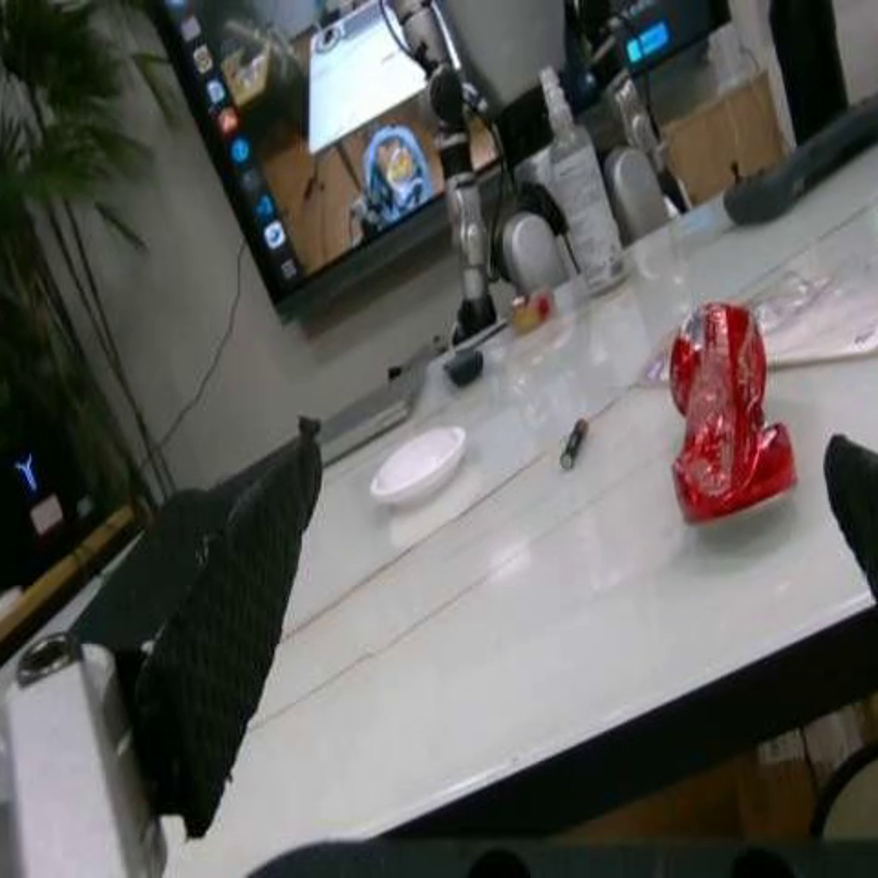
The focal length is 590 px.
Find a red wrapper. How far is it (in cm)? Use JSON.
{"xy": [727, 412], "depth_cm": 29.5}
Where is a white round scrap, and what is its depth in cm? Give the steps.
Location: (417, 463)
Edge pixels: (372, 491), (465, 444)
Size in the image = √((465 - 372)² + (491 - 444)²) = 104 px
Physical size ≈ 9.2 cm
Depth = focal length × physical size / size in the image = 590 × 9.2 / 104 = 52.2 cm
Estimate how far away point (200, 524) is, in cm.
8.7
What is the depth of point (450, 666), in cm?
31.6
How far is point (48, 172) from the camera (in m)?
2.099
